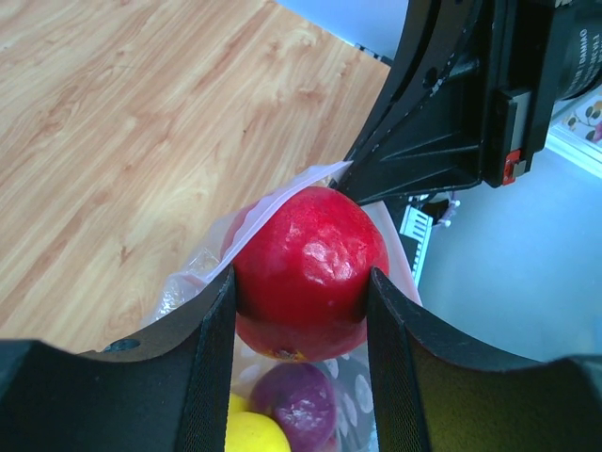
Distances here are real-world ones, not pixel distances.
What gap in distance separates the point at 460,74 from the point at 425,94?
0.016 meters

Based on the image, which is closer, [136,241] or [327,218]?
[327,218]

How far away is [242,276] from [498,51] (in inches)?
5.34

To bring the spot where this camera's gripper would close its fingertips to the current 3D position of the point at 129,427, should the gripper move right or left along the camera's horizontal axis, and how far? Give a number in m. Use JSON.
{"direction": "left", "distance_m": 0.025}

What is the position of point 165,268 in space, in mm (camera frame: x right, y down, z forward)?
(-159, 45, 409)

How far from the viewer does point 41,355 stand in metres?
0.037

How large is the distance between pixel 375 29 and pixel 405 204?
35.6cm

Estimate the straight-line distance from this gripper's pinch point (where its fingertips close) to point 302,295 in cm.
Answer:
1.9

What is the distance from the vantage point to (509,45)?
147mm

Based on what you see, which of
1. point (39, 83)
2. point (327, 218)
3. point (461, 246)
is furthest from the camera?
point (461, 246)

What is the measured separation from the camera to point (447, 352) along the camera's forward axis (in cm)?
7.0

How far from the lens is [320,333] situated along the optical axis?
0.134 m

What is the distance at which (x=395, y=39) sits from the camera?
0.679 metres

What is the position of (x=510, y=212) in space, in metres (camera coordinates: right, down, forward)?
(0.334, -0.027, 0.600)

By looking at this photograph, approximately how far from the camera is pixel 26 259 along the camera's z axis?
372 millimetres

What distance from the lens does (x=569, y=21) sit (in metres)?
0.135

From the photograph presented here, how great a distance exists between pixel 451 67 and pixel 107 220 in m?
0.390

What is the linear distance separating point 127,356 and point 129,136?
0.459m

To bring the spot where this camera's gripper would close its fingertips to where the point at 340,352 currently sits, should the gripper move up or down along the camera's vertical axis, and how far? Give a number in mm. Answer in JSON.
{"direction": "down", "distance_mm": 29}

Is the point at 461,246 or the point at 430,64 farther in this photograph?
the point at 461,246

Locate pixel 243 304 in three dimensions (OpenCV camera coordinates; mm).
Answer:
(-23, 27, 129)

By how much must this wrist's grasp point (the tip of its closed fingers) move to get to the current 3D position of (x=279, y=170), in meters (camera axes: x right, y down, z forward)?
(-0.037, -0.100, 0.355)

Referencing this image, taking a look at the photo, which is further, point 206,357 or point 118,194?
point 118,194

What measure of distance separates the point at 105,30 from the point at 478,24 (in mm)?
544

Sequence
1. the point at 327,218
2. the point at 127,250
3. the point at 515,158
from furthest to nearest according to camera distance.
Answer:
the point at 127,250
the point at 515,158
the point at 327,218

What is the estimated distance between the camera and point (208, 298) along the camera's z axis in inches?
4.26

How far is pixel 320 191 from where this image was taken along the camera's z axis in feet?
0.508
